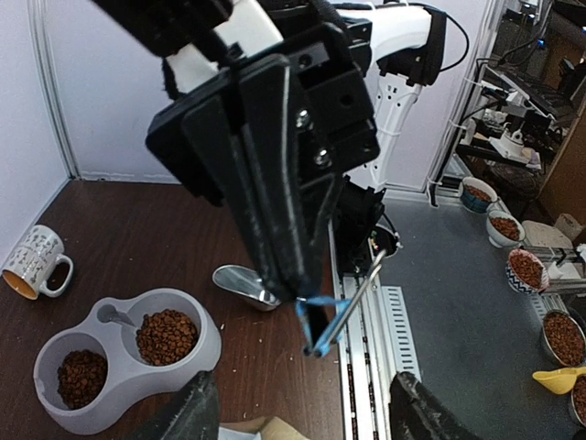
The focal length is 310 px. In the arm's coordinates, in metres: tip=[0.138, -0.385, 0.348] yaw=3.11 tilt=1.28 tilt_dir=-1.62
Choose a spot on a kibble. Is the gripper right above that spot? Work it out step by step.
Kibble: at (168, 334)
Going straight down, the gripper lands at: (292, 431)
Gap right in the image: about -0.172 m
Gap up in the image: about 0.164 m
Image right, in the arm's axes = (cos(yaw), sin(yaw)) = (cos(3.11), sin(3.11)) = (-1.000, 0.032)
Image up, in the arm's axes = (-sin(yaw), cos(yaw)) = (-0.032, -1.000)
Move = gap right * image right + gap up * image up = -0.172 * (-1.000, 0.032) + 0.164 * (-0.032, -1.000) = (0.167, -0.170) m
New position = tip + move = (0.138, -0.385) + (0.167, -0.170) = (0.305, -0.555) m
Distance to move = sqrt(0.167^2 + (-0.170)^2) = 0.238 m
Lined up (within 0.02 m)? 0.238 >= 0.02, so no
